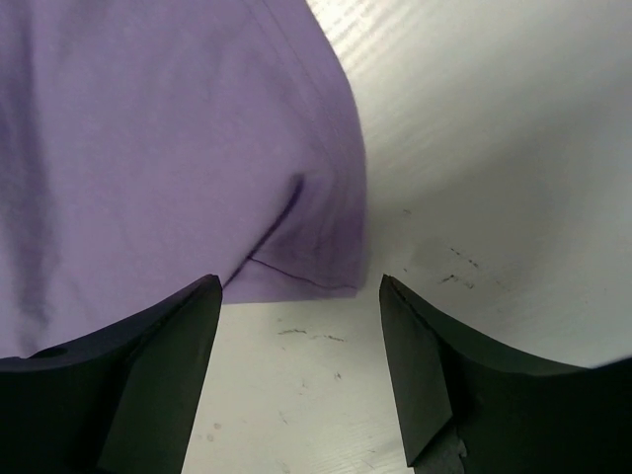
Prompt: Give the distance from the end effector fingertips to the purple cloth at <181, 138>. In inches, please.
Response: 3.3 inches.

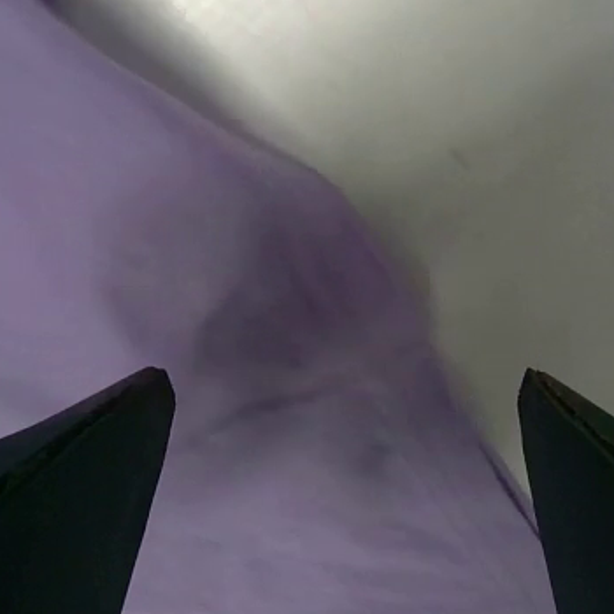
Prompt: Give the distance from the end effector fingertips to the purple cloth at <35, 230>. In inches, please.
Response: 3.5 inches.

